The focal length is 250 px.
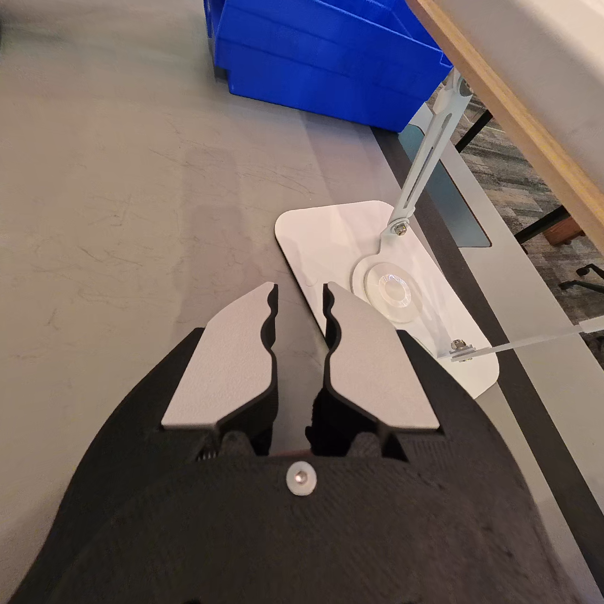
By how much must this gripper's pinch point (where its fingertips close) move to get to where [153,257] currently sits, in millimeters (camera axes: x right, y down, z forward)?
(-110, -25, 46)

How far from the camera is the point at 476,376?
23.5cm

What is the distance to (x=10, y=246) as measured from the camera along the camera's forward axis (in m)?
0.163

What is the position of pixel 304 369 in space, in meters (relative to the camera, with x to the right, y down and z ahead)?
(0.002, 0.050, 0.189)

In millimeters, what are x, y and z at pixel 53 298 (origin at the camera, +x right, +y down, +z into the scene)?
(-155, -2, 158)

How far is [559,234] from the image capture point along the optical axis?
6.385 ft

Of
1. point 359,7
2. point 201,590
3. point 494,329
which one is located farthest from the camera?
point 359,7

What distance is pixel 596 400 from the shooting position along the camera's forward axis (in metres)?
0.278

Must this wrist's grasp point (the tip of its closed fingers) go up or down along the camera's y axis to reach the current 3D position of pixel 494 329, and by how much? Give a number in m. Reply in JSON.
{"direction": "down", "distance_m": 0.038}

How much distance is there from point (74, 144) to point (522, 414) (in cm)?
45.9

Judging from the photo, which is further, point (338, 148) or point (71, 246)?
point (338, 148)

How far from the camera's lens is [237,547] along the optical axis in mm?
41

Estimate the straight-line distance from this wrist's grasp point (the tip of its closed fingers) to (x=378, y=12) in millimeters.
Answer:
545

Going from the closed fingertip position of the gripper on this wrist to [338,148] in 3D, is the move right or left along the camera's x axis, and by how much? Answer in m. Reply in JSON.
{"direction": "right", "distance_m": 0.048}

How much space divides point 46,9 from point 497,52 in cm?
43.9

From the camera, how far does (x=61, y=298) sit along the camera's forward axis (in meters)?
0.159

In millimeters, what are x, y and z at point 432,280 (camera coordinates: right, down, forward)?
(139, -23, 271)

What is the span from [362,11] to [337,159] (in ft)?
0.988

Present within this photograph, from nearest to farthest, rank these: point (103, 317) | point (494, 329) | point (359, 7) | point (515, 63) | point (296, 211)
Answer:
point (515, 63)
point (103, 317)
point (296, 211)
point (494, 329)
point (359, 7)

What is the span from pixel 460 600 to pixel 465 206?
17.29 inches

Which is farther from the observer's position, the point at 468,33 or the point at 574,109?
the point at 468,33

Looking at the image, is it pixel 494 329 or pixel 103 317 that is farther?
pixel 494 329

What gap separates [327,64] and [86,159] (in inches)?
10.77

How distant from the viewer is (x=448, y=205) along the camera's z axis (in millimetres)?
358

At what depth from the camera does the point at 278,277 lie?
0.217m

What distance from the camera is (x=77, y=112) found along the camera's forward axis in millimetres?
224

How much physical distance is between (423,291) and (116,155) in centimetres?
30.8
